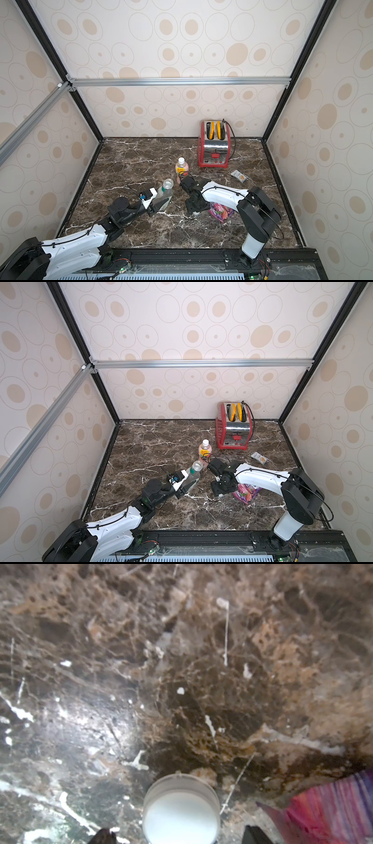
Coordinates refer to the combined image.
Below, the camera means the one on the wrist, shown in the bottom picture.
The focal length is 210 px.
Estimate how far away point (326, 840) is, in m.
0.085
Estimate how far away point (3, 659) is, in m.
0.093
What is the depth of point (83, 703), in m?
0.098
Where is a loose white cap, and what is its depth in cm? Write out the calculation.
Position in the image: (180, 818)
Edges: (143, 814), (219, 816)
Size in the image = sqrt((219 - 143)^2 + (816 - 814)^2) = 76 px
Physical size ≈ 3.9 cm
Distance from the camera = focal length * physical size / size in the image = 210 * 3.9 / 76 = 10.8 cm
